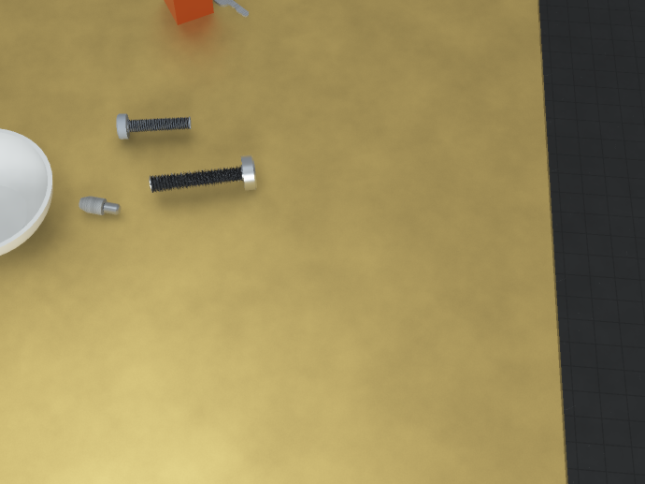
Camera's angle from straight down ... 31°
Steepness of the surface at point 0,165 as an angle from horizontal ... 48°
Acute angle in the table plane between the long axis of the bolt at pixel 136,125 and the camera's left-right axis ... 4°
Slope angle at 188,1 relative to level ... 90°
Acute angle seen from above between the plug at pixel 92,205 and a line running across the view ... 11°
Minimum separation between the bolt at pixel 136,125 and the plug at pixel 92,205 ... 6.5cm
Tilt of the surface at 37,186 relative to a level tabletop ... 50°
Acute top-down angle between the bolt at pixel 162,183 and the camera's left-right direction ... 9°
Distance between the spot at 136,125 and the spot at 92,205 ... 8.9cm
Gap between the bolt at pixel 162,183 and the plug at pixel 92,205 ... 2.8cm
